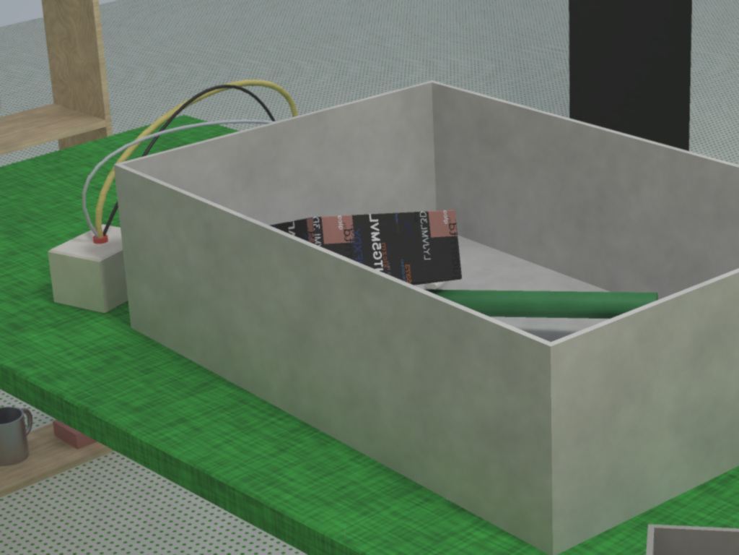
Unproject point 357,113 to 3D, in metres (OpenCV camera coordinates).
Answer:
(-0.013, -0.172, 1.846)

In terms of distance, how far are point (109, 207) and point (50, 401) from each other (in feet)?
1.665

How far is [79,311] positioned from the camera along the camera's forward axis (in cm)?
178.8

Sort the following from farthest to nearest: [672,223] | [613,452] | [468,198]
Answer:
[468,198]
[672,223]
[613,452]

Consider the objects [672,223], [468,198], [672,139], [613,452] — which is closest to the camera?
[613,452]

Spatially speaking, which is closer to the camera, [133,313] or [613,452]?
[613,452]

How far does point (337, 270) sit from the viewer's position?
1.425 meters

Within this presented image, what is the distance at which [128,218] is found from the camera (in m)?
1.687

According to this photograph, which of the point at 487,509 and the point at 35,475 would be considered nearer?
the point at 487,509

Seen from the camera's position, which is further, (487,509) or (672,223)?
(672,223)

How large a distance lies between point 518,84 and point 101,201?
11.549 feet

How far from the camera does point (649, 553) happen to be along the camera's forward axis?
1213 mm

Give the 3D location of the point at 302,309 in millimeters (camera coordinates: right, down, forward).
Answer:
(-57, 27, 1483)

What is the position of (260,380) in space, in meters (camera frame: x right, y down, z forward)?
(-0.098, 0.092, 1.570)

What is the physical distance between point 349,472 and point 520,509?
7.05 inches

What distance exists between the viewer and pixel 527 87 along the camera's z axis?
515.9 cm

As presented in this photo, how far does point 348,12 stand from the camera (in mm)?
6169

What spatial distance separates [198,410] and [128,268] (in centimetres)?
21.7

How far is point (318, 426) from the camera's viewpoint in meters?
1.512

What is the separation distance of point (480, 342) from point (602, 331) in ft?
0.302

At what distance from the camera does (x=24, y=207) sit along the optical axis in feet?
6.896

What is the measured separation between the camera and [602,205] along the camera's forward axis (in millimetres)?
1738

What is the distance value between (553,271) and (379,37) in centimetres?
406.5
